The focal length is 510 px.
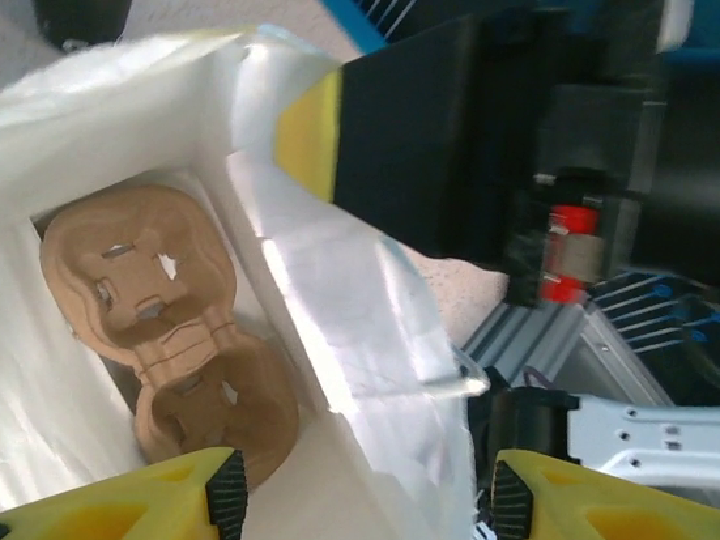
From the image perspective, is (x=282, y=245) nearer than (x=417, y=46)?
No

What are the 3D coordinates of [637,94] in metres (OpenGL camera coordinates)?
(0.049, 0.031, -0.091)

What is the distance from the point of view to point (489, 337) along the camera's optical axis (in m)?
0.58

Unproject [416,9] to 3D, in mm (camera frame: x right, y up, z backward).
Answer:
(68, 316, -625)

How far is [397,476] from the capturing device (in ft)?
0.56

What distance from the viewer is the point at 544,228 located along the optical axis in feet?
0.33

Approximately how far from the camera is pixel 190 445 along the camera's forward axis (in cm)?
26.4

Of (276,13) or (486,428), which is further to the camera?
(276,13)

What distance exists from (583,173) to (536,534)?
0.06 metres

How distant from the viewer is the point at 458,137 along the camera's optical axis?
0.407 feet

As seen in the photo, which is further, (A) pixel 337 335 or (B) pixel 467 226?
(A) pixel 337 335

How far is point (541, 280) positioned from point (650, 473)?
0.31 metres

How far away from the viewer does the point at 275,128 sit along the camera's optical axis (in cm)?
16.1

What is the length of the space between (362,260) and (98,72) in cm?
9.4

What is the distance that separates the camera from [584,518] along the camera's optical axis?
0.211 ft

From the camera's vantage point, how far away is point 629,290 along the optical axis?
0.64 meters
